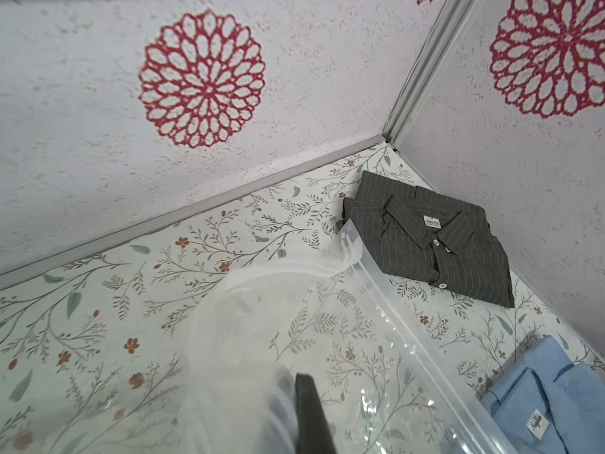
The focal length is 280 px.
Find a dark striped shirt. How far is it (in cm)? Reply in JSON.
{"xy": [453, 256], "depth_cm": 47.2}
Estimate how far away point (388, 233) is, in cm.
46.9
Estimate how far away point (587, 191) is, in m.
0.451
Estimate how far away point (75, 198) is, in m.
0.340
